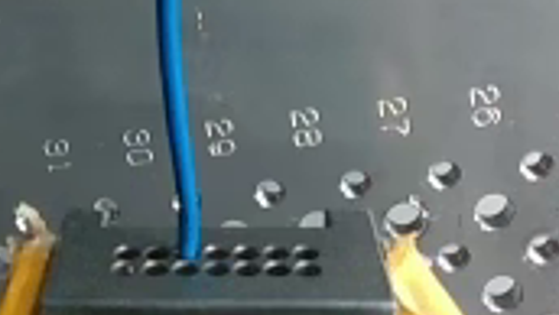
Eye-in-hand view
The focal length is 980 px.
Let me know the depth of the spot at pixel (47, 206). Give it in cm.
23.5 centimeters.
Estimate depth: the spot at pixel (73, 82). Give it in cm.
22.6 centimeters.
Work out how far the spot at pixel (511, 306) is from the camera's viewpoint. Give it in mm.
234 millimeters.
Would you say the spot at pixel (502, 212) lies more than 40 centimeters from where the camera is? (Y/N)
N.
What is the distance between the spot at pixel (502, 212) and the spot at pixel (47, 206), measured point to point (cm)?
10.7 centimeters.
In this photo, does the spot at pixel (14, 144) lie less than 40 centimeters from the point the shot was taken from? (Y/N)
Y.
